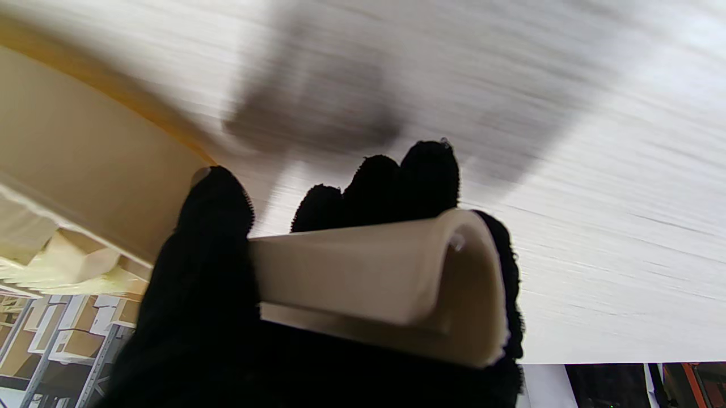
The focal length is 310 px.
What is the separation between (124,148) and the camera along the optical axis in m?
0.10

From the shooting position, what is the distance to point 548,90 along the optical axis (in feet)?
0.28

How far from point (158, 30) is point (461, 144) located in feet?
0.33

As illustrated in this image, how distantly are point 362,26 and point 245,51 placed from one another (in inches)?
1.41

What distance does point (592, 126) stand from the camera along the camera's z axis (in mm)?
92

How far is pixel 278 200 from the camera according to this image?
0.551 ft

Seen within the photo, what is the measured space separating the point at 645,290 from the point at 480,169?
16.8 centimetres

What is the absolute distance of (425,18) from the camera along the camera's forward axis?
73 mm

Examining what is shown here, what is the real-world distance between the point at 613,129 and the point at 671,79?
0.059 feet

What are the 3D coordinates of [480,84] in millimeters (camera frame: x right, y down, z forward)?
(36, -35, 86)

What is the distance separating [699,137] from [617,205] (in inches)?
1.57

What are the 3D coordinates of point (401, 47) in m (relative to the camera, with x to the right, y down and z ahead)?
(0.013, -0.043, 0.081)

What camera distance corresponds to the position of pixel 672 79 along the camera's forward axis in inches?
2.96

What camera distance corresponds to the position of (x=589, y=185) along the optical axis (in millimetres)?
115

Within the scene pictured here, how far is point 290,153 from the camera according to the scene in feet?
0.42

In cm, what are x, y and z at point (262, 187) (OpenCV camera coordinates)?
(-4.5, -1.2, 15.8)

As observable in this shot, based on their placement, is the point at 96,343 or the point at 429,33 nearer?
the point at 429,33

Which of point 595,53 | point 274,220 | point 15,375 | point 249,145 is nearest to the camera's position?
point 595,53

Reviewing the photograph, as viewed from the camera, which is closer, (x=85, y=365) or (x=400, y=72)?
(x=400, y=72)

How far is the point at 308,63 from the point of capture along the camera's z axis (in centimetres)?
9.0

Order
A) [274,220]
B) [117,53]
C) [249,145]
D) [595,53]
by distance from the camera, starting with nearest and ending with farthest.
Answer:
[595,53] → [117,53] → [249,145] → [274,220]

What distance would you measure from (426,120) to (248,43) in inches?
2.30

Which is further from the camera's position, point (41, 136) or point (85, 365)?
point (85, 365)
